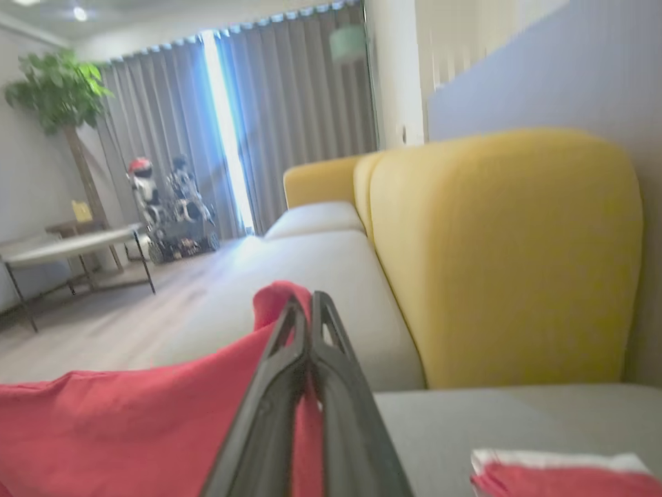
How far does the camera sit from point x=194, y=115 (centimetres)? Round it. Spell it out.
Three hundred sixty-one centimetres
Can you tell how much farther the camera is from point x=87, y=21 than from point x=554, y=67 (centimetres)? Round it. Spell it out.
Two hundred fifty-one centimetres
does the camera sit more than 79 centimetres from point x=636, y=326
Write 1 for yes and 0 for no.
0
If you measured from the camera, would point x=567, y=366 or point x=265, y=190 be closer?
Point x=567, y=366
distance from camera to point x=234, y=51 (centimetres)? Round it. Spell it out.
Three hundred forty-nine centimetres
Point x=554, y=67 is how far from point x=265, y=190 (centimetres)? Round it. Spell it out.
Three hundred thirty-five centimetres
